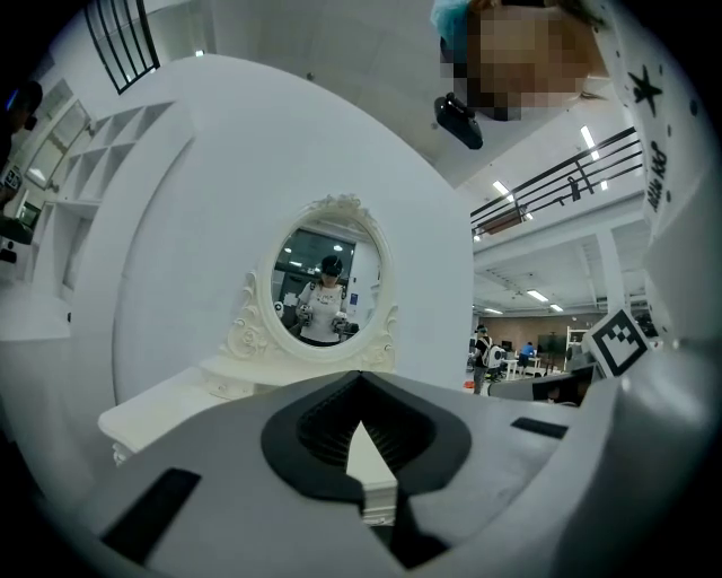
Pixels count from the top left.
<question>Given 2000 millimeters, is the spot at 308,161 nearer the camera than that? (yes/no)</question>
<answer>Yes.</answer>
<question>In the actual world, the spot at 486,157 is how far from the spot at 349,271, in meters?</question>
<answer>About 5.661 meters.</answer>
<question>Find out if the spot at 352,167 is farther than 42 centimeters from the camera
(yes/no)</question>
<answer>Yes.</answer>
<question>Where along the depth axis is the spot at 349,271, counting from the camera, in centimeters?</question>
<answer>Roughly 73.2 centimeters.</answer>
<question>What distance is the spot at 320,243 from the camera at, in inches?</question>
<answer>It's roughly 27.7 inches from the lens.</answer>
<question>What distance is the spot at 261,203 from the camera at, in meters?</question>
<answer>The camera is 0.626 meters from the spot at 261,203.</answer>
